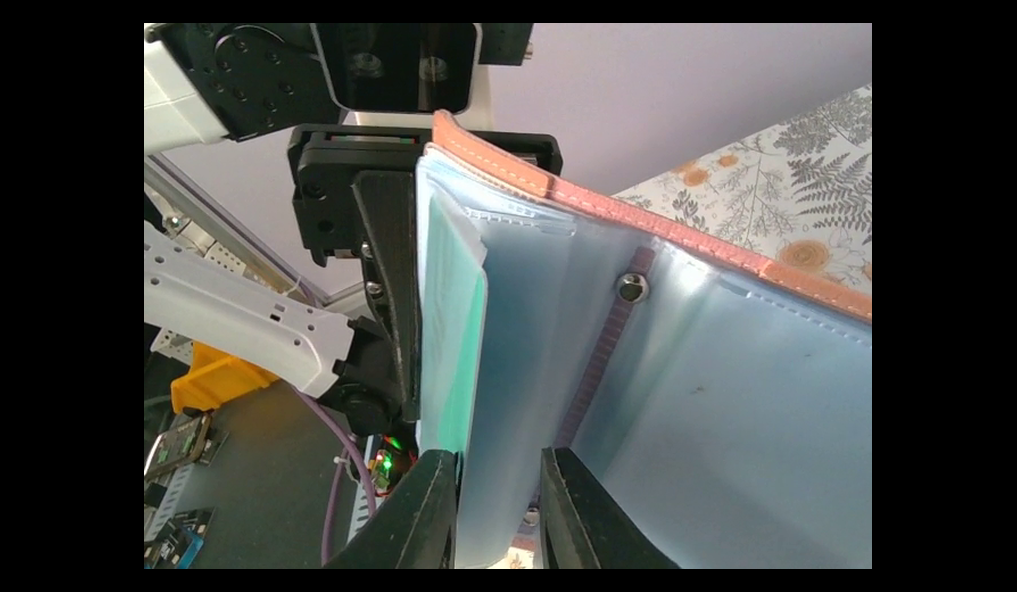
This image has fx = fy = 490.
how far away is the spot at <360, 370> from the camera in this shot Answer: 415 mm
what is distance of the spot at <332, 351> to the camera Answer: 407 mm
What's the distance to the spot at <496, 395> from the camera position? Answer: 105 mm
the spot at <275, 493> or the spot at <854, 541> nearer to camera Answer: The spot at <854, 541>
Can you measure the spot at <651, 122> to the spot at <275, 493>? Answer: 647 mm
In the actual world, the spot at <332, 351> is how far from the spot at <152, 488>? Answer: 507 mm
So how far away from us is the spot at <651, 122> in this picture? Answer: 607 mm
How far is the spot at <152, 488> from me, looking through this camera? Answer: 677 mm
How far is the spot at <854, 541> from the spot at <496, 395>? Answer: 76 mm
